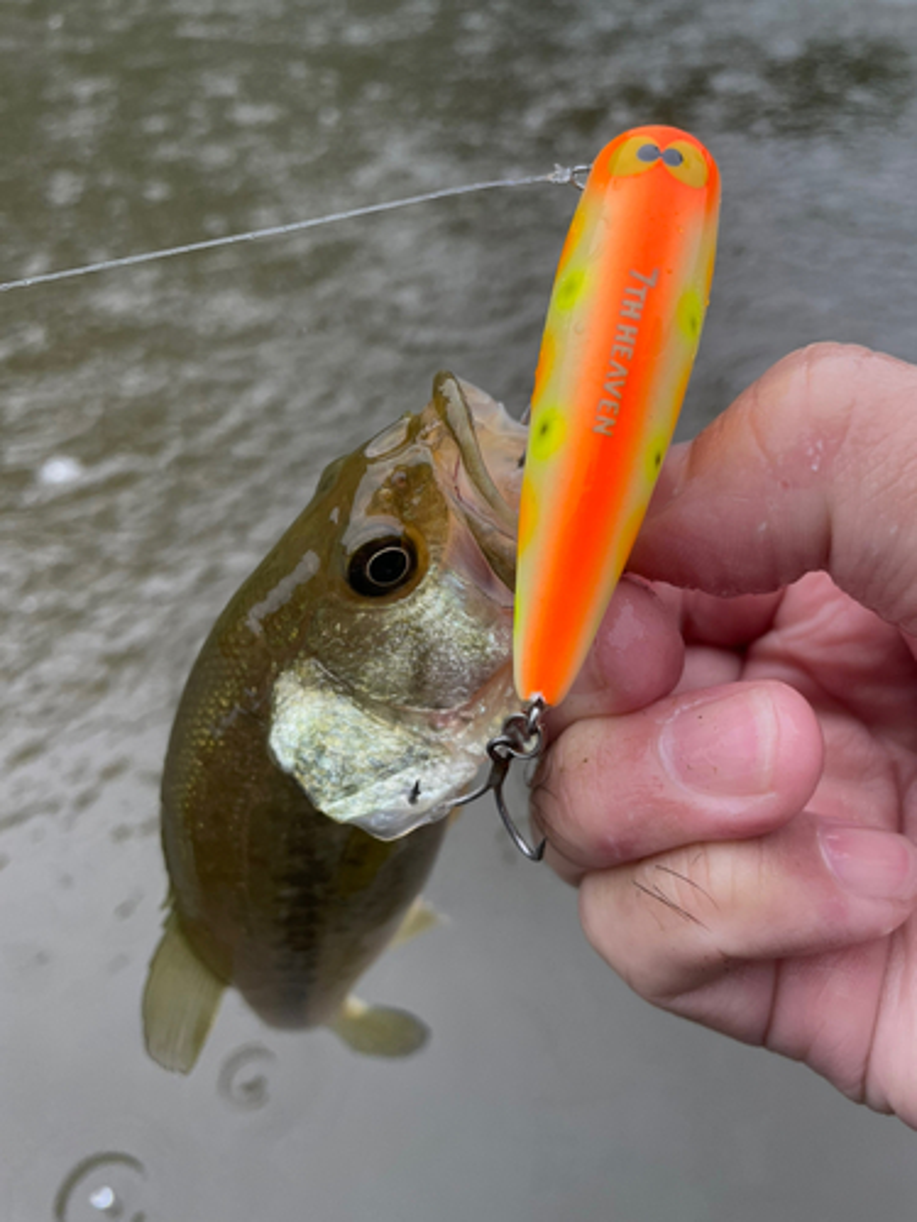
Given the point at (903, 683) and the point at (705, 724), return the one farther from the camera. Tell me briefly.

Farther: the point at (903, 683)

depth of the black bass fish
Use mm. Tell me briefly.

About 188 mm from the camera.

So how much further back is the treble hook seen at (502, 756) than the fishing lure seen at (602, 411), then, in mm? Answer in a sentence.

That's about 24 mm.

